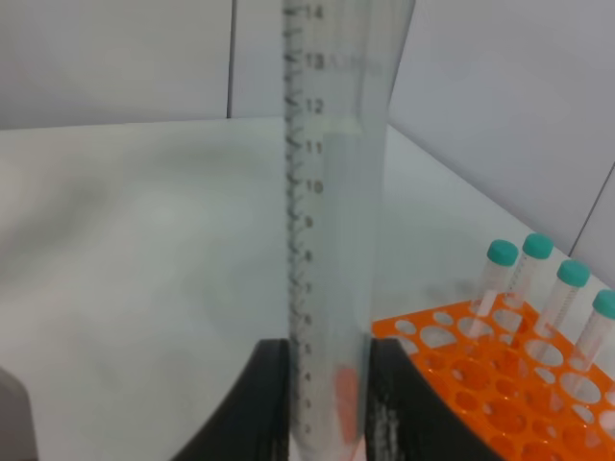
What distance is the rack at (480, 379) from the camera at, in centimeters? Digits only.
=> 42.0
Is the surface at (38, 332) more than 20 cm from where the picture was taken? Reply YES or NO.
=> YES
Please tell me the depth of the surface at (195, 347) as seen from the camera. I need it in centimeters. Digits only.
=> 47.0
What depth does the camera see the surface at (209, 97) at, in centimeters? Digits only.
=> 83.6
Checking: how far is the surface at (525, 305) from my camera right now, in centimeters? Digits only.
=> 47.6
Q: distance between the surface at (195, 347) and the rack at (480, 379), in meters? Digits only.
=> 0.220
